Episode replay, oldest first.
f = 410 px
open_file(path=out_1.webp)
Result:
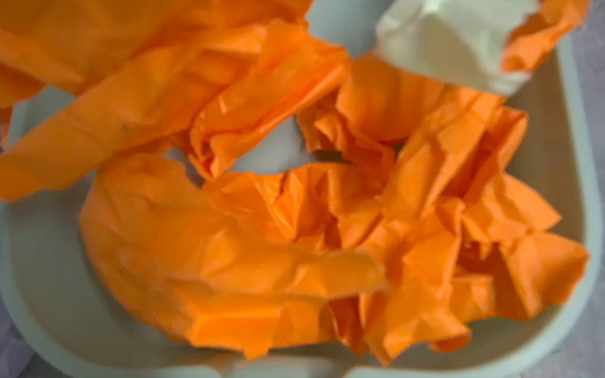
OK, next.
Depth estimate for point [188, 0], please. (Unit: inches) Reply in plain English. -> 2.5 inches or so.
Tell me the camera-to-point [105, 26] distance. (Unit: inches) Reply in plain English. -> 2.5 inches.
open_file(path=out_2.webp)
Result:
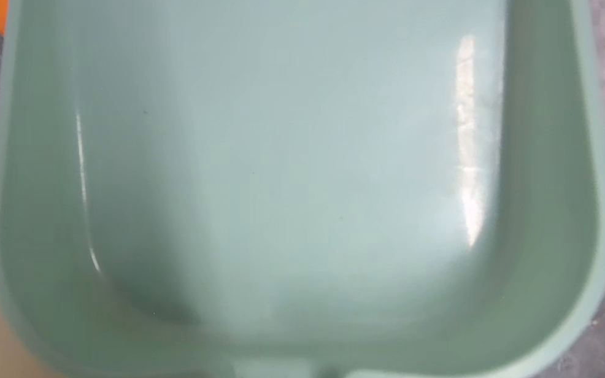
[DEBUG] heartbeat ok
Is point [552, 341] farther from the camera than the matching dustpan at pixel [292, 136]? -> no
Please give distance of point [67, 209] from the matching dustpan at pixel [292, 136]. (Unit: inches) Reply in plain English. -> 2.6 inches
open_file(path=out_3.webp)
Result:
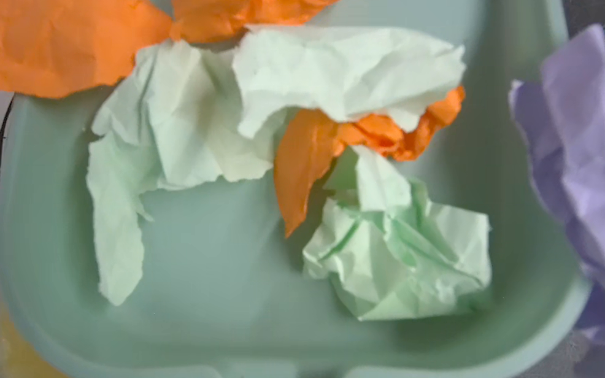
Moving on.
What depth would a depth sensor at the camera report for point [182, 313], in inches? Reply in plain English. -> Approximately 4.8 inches.
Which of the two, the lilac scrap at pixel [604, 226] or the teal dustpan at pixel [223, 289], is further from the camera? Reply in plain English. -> Looks like the teal dustpan.
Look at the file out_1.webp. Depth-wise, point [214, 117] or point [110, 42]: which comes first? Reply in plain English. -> That would be point [110, 42].
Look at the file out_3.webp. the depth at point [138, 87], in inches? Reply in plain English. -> That's 4.9 inches.
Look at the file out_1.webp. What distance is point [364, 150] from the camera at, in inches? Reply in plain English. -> Maybe 4.0 inches.
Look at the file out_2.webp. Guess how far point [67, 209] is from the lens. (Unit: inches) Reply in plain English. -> Roughly 4.4 inches.
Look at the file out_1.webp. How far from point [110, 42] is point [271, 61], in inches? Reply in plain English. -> About 1.2 inches, straight-line.
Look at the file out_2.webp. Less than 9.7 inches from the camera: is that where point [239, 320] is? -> yes
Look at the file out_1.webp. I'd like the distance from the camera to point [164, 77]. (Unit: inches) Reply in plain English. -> Roughly 2.8 inches.
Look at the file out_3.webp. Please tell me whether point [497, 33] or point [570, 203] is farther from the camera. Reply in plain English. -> That's point [497, 33].
